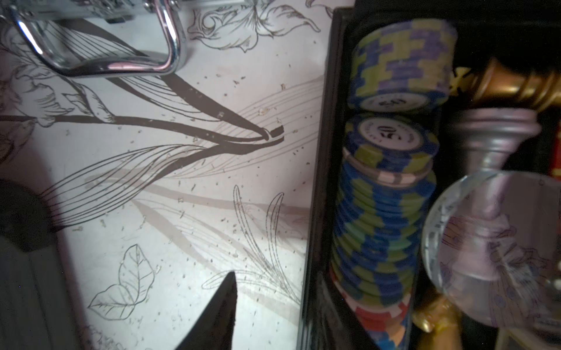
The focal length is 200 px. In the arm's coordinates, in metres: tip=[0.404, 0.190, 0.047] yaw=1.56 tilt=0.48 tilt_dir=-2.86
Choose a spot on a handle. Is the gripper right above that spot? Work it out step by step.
Handle: pixel (104, 67)
Spot straight below the gripper: (284, 254)
Gap right in the image ≈ -0.121 m
Gap up in the image ≈ 0.115 m
Image right, in the arm's axes = (cos(yaw), sin(yaw)) = (cos(1.56), sin(1.56)) = (0.011, 1.000)
Image up, in the arm's axes = (-sin(yaw), cos(yaw)) = (-1.000, 0.011)
Move = gap right * image right + gap up * image up = -0.121 * (0.011, 1.000) + 0.115 * (-1.000, 0.011) = (-0.116, -0.120) m
Goal = tip + move = (0.404, 0.190) + (-0.116, -0.120) = (0.288, 0.070) m
Length of the move = sqrt((-0.116)^2 + (-0.120)^2) = 0.167 m
Lined up (within 0.02 m)? 0.167 >= 0.02, so no
